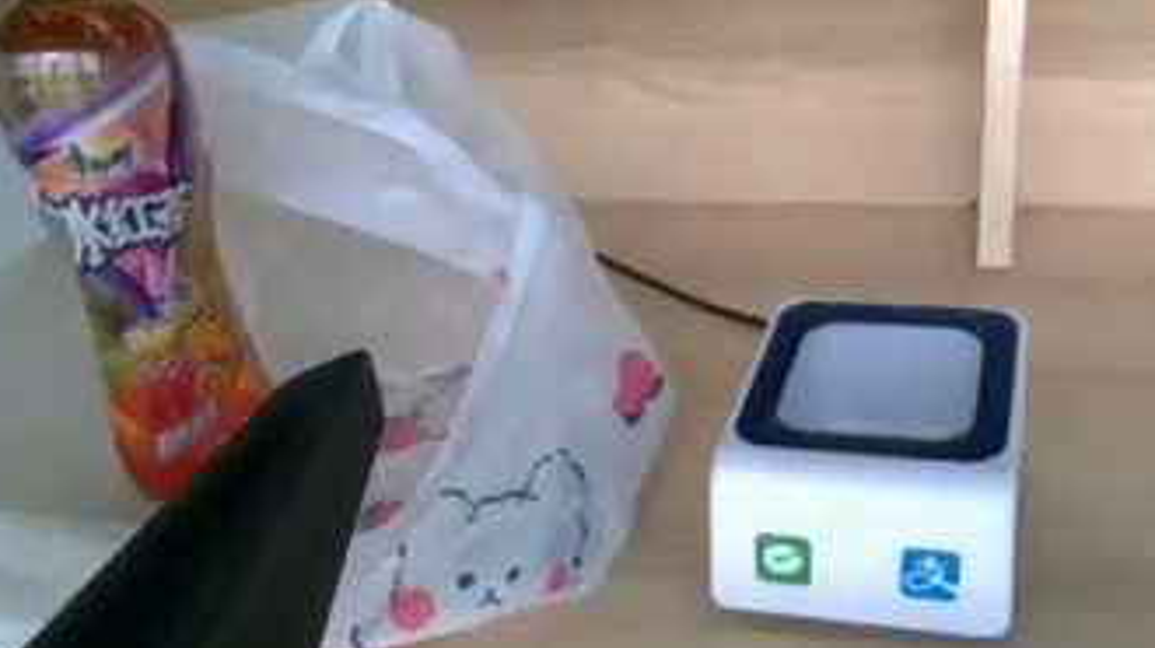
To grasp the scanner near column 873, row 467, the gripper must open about 9.4 centimetres.
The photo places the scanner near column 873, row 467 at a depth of 35.1 centimetres.
